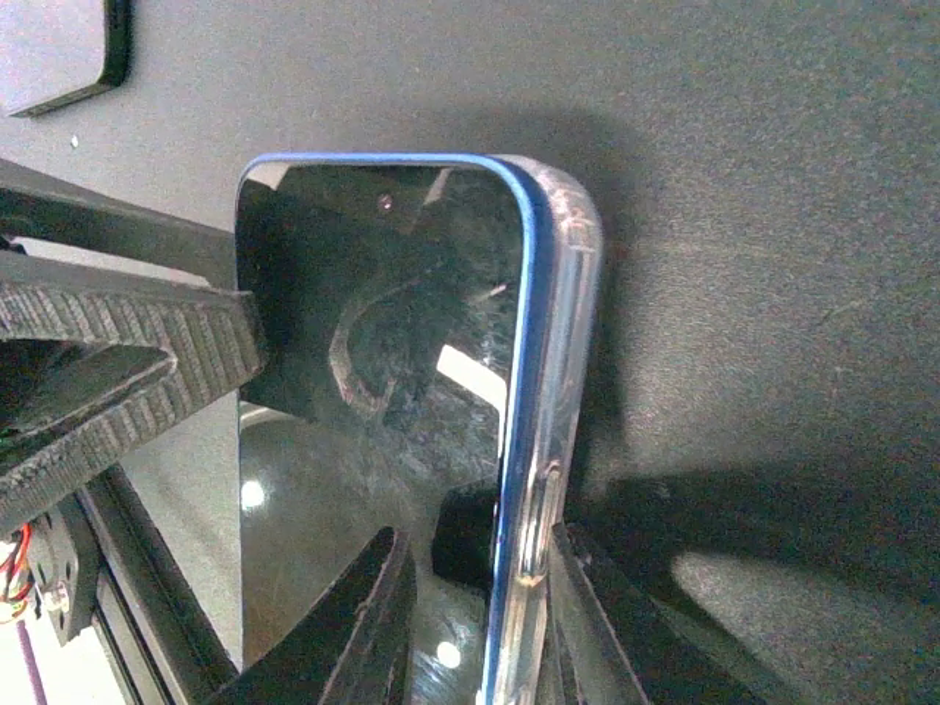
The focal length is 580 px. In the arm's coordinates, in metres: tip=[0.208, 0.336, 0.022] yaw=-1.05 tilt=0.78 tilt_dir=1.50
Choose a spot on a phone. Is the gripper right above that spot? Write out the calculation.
Phone: pixel (422, 285)
Where the gripper would land: (480, 554)
Gap right in the image ≈ -0.006 m
Gap up in the image ≈ 0.044 m
Image right, in the arm's axes = (cos(yaw), sin(yaw)) = (cos(-1.05), sin(-1.05)) = (0.498, -0.867)
Image up, in the arm's axes = (-sin(yaw), cos(yaw)) = (0.867, 0.498)
Move = gap right × image right + gap up × image up = -0.006 × (0.498, -0.867) + 0.044 × (0.867, 0.498) = (0.035, 0.027) m
Goal = tip + move = (0.208, 0.336) + (0.035, 0.027) = (0.243, 0.363) m
Length of the move = √(0.035² + 0.027²) = 0.044 m
Lined up (within 0.02 m)? 0.044 ≥ 0.02, so no
